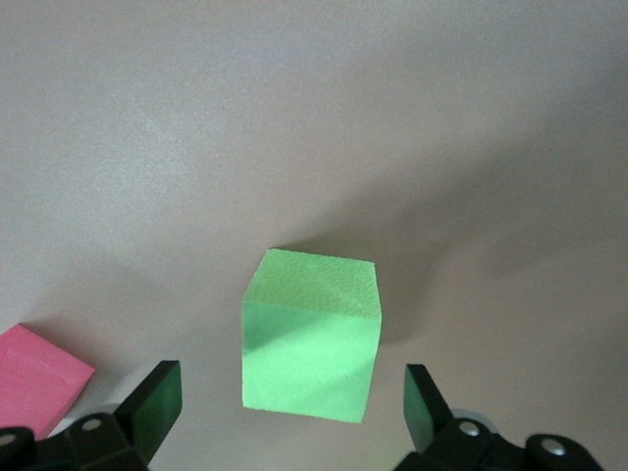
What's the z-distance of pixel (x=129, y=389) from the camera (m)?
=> 0.262 m.
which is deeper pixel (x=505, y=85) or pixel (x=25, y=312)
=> Pixel (x=25, y=312).
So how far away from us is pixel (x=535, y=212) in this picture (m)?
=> 0.199 m.
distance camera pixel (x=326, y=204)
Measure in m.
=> 0.205 m.
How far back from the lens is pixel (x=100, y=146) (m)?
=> 0.202 m.
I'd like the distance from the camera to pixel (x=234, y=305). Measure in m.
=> 0.231 m.
